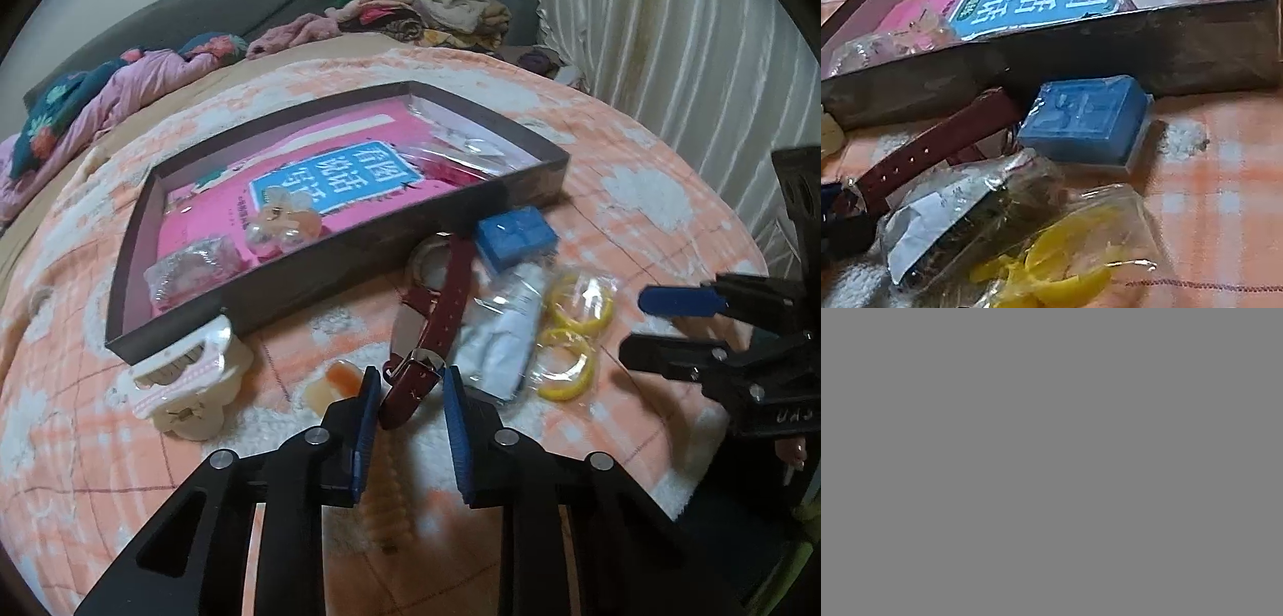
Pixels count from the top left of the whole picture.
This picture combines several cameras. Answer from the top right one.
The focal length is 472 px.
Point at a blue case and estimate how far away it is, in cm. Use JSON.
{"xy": [1087, 121], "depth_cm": 16.0}
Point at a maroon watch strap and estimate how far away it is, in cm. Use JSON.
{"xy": [925, 158], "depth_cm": 17.3}
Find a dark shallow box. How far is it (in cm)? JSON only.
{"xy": [1178, 52], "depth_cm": 16.4}
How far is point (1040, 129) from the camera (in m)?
0.167
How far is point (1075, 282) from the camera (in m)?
0.139
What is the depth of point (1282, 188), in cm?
14.5
